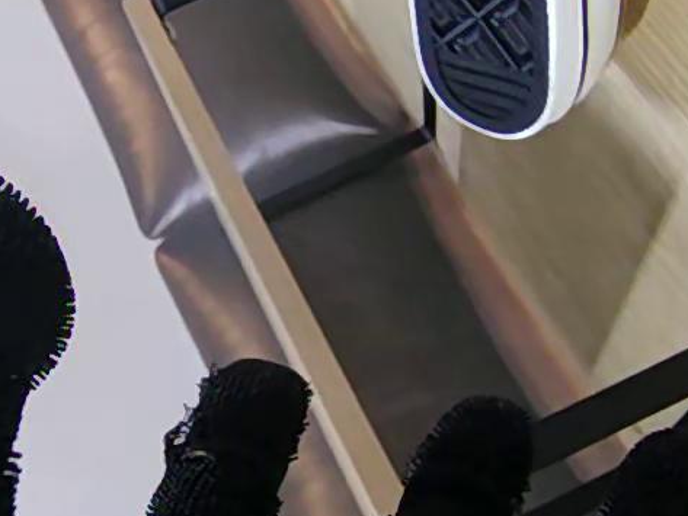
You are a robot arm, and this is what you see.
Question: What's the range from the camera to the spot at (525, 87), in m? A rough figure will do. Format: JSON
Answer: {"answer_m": 0.26}

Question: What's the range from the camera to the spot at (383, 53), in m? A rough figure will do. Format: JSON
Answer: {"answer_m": 0.59}

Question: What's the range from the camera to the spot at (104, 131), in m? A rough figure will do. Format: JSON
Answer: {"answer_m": 0.59}

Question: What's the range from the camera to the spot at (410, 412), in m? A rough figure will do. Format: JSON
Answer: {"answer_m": 0.52}

